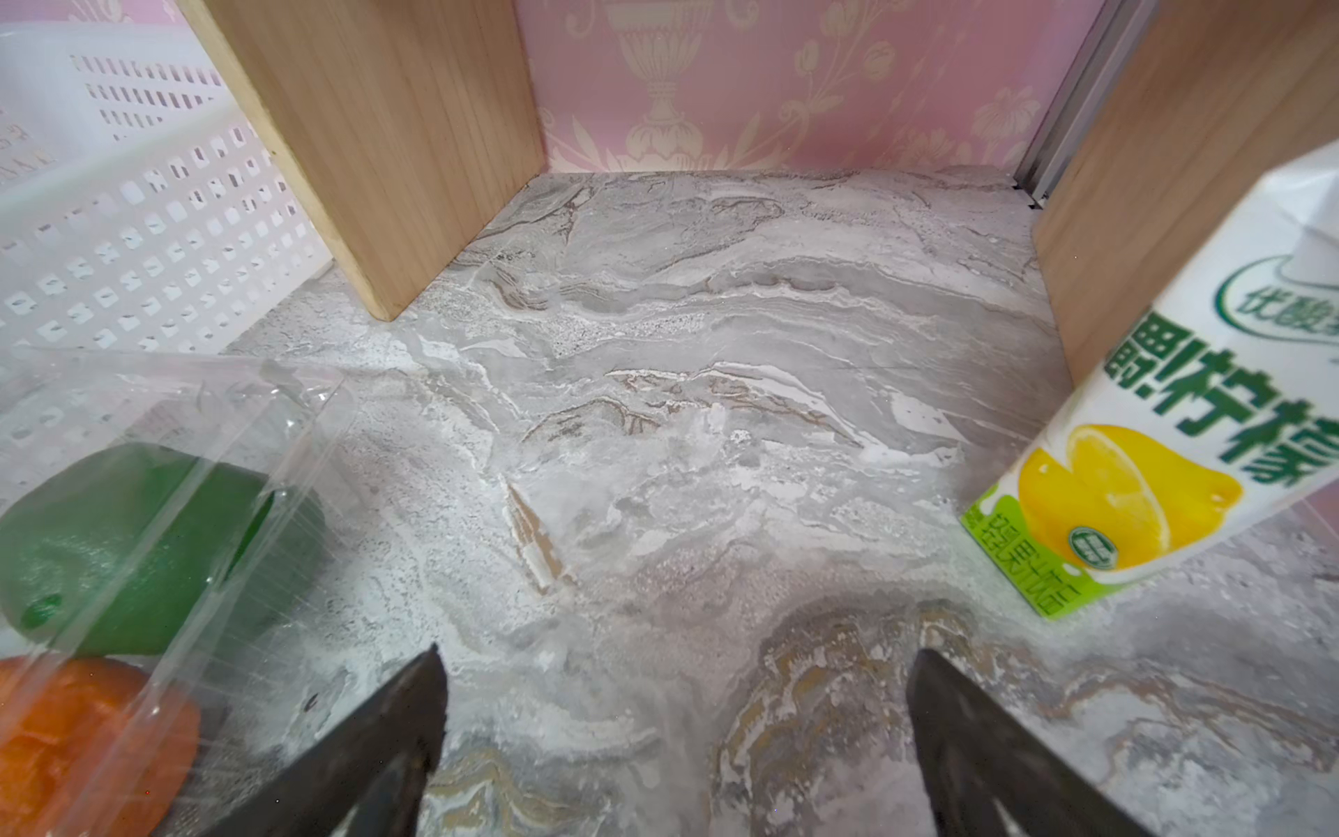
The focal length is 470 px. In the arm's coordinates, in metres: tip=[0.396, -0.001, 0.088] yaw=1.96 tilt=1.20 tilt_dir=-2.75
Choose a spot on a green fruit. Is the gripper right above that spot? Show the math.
Green fruit: pixel (114, 489)
Where the gripper would land: (676, 749)
Error right in the picture ≈ -0.173 m
Error up in the picture ≈ 0.053 m
Picture right, in the arm's axes = (cos(yaw), sin(yaw)) = (cos(1.96), sin(1.96)) = (-0.379, 0.925)
Picture up, in the arm's axes = (-sin(yaw), cos(yaw)) = (-0.925, -0.379)
Move = error right · picture right + error up · picture up = -0.173 · (-0.379, 0.925) + 0.053 · (-0.925, -0.379) = (0.017, -0.180) m
Goal = tip + move = (0.396, -0.001) + (0.017, -0.180) = (0.413, -0.181) m
Length of the move = √(0.017² + (-0.180)²) = 0.181 m
Lined up (within 0.02 m)? 0.181 ≥ 0.02, so no
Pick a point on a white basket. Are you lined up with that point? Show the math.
White basket: pixel (160, 239)
Where the gripper would land: (676, 749)
Error right in the picture ≈ -0.238 m
Error up in the picture ≈ 0.173 m
Picture right, in the arm's axes = (cos(yaw), sin(yaw)) = (cos(1.96), sin(1.96)) = (-0.379, 0.925)
Picture up, in the arm's axes = (-sin(yaw), cos(yaw)) = (-0.925, -0.379)
Move = error right · picture right + error up · picture up = -0.238 · (-0.379, 0.925) + 0.173 · (-0.925, -0.379) = (-0.070, -0.286) m
Goal = tip + move = (0.396, -0.001) + (-0.070, -0.286) = (0.326, -0.287) m
Length of the move = √((-0.070)² + (-0.286)²) = 0.294 m
Lined up (within 0.02 m)? 0.294 ≥ 0.02, so no
